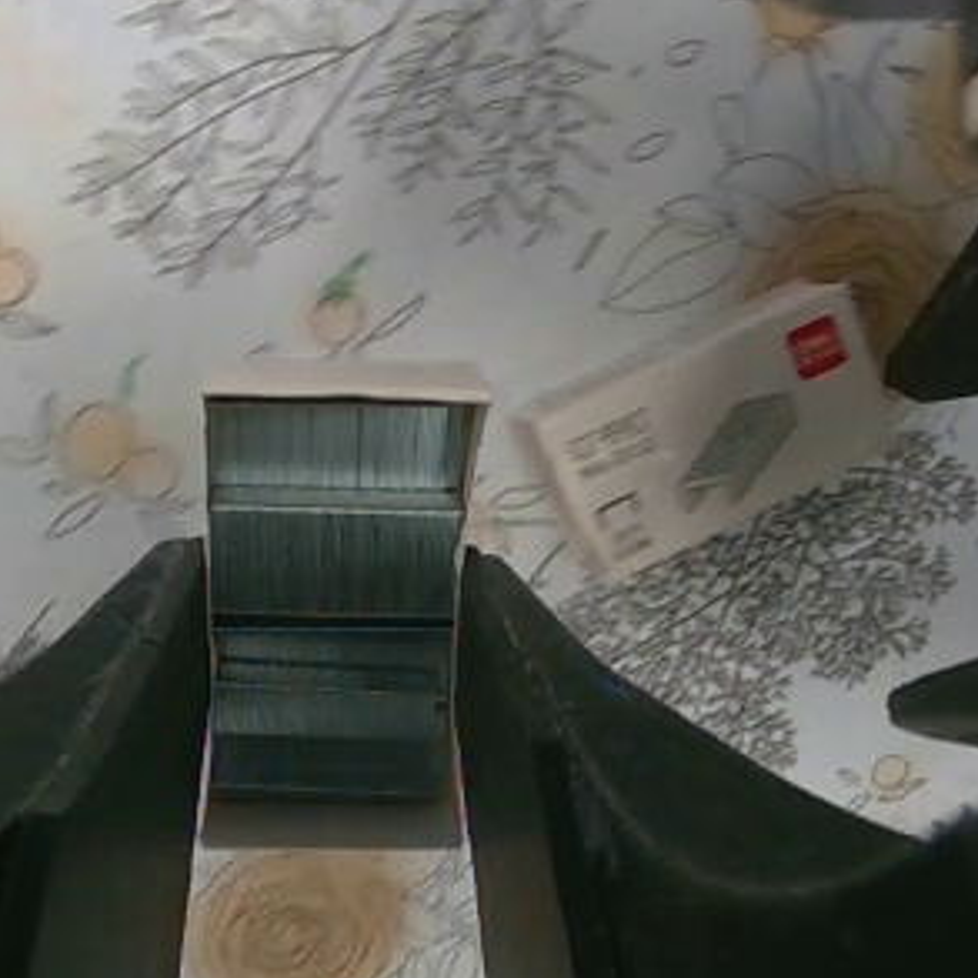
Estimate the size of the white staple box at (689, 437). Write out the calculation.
Physical span ≈ 5.8 cm
Edges: (555, 499), (874, 354)
Apparent span = √((874 − 555)² + (499 − 354)²) = 350 px
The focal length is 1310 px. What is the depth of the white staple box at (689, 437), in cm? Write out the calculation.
Distance = focal length × physical span ÷ apparent span = 1310 × 5.8 ÷ 350 = 21.7 cm
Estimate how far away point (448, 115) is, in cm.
20.4
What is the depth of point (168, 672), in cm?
10.3
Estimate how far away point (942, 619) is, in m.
0.242
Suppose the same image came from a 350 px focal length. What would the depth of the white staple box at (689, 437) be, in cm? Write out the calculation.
Distance = focal length × physical span ÷ apparent span = 350 × 5.8 ÷ 350 = 5.8 cm
